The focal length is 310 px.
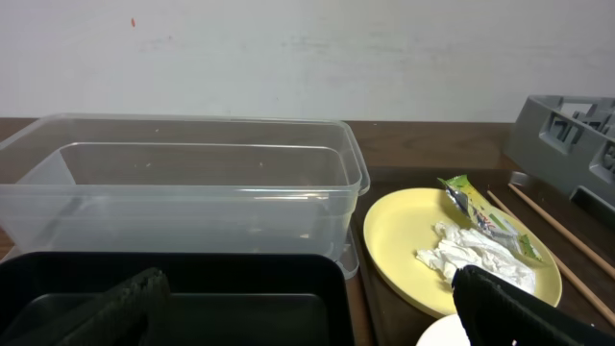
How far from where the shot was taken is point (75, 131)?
335 millimetres

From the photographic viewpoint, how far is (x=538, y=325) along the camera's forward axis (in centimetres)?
6.1

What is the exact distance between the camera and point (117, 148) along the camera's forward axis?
0.353 m

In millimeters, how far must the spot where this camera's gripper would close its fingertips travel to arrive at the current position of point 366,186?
170

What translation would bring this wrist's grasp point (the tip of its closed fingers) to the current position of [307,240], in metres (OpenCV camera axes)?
(-0.002, 0.030, 0.199)

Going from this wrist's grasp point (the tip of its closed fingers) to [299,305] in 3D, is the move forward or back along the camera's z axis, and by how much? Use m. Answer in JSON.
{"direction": "forward", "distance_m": 0.172}

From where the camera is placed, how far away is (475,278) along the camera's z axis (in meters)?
0.083

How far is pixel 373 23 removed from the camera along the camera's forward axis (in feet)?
1.744

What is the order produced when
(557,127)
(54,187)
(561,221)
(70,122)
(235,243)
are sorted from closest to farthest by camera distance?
(54,187) → (235,243) → (70,122) → (561,221) → (557,127)

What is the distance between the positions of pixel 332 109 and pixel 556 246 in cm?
40.5

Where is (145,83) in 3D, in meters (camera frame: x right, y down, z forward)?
(-0.290, -0.159, 0.547)

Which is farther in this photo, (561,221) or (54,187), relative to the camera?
(561,221)

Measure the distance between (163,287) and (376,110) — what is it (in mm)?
571

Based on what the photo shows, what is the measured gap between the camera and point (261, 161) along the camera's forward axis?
0.375 meters

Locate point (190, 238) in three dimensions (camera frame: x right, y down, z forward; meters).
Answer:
(-0.107, 0.059, 0.279)

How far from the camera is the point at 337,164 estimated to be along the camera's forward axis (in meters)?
0.356

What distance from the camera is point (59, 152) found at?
0.326m

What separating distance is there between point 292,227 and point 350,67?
0.385 metres

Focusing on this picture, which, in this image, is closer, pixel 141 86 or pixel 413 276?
pixel 413 276

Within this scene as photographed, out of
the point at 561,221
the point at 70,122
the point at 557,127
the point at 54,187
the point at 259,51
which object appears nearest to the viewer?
the point at 54,187

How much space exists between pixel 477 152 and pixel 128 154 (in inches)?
20.94

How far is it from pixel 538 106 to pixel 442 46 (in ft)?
0.622

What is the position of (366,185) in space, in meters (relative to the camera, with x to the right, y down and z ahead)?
(0.047, 0.010, 0.257)

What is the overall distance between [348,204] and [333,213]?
1.6 centimetres

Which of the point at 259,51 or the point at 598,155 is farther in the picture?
the point at 259,51

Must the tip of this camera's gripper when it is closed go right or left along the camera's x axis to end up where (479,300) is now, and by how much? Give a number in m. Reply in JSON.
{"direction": "right", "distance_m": 0.044}

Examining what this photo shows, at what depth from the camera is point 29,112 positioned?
21.89 inches
